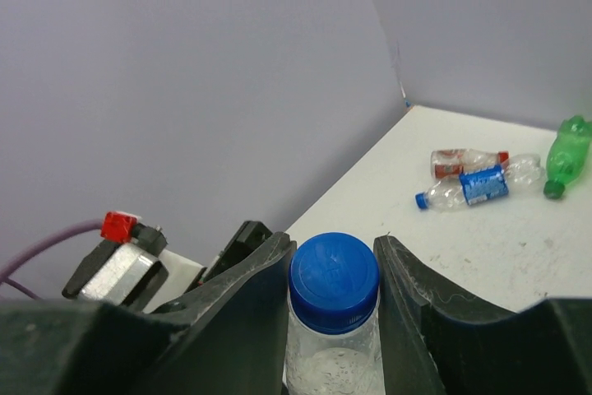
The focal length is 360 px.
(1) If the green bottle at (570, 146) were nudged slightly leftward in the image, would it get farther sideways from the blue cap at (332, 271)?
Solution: no
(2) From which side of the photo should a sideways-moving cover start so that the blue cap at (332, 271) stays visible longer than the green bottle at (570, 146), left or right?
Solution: right
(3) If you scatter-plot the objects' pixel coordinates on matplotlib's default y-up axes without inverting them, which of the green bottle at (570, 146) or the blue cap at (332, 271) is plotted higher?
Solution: the blue cap
